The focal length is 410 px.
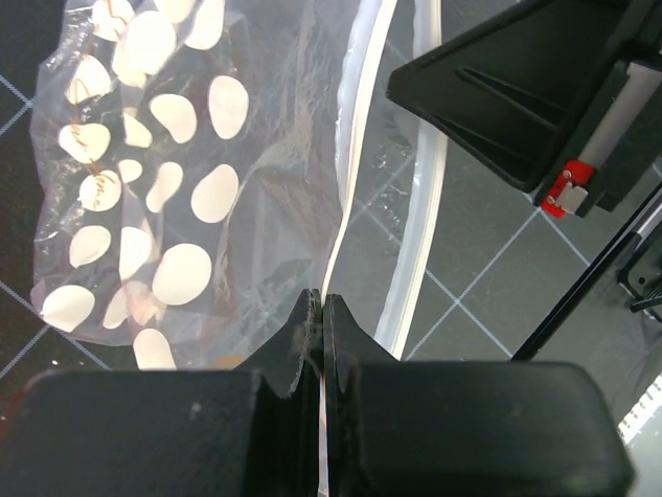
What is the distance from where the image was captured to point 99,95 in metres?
0.267

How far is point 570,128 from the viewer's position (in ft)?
0.434

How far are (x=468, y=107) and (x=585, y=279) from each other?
265 millimetres

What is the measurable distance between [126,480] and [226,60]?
279 mm

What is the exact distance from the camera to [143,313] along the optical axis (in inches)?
10.72

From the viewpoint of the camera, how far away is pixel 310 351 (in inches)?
3.54

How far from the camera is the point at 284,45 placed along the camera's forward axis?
0.266 metres

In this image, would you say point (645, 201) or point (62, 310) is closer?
point (62, 310)

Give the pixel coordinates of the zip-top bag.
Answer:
[153, 205]

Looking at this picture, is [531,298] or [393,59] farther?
[531,298]

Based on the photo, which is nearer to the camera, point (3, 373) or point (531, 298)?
point (3, 373)

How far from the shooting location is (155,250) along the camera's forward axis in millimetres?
271

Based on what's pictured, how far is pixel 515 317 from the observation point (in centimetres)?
34.3

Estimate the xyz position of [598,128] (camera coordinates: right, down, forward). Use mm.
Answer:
(80, -36, 121)

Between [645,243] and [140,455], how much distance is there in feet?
1.414

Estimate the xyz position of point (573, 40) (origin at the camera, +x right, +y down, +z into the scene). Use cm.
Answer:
(7.6, -6.6, 12.8)

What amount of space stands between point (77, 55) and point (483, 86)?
10.28 inches

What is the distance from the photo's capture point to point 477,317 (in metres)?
0.337
